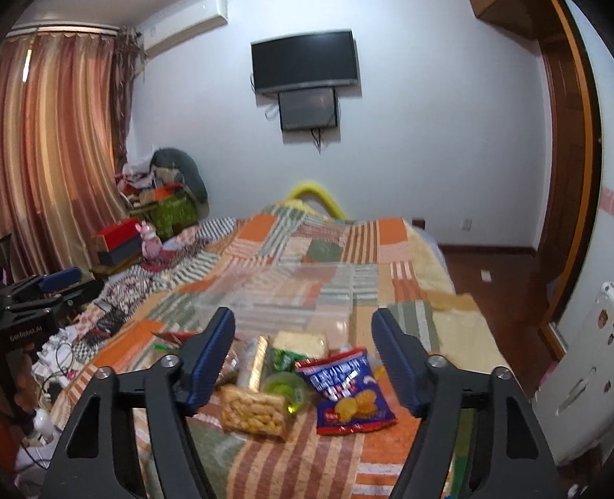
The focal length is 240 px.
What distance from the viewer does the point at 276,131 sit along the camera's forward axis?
163.0 centimetres

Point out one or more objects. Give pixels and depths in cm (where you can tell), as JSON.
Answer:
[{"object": "clear plastic container", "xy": [285, 295]}, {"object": "blue cracker bag", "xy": [349, 390], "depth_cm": 22.1}]

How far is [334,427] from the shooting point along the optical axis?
7.92 inches

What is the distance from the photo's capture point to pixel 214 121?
5.414ft

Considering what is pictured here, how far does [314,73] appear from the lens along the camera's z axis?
1340 mm

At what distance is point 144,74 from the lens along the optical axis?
4.886 feet

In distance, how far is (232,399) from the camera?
218 millimetres

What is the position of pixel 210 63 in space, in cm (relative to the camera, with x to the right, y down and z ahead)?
(-76.2, -149.4, 143.1)

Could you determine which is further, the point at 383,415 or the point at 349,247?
the point at 349,247

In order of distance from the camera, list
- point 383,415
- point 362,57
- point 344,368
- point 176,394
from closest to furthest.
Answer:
point 176,394, point 383,415, point 344,368, point 362,57

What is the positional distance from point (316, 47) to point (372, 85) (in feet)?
1.52

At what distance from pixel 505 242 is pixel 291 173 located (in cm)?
194.8

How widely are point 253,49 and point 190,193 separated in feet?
4.09

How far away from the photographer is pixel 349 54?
1.24 meters

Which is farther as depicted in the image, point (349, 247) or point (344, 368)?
point (349, 247)

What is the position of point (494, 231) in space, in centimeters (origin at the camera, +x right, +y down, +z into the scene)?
(159.6, -16.1, 163.6)

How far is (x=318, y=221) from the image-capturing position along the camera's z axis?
1056 millimetres

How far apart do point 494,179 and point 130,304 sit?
2.40m
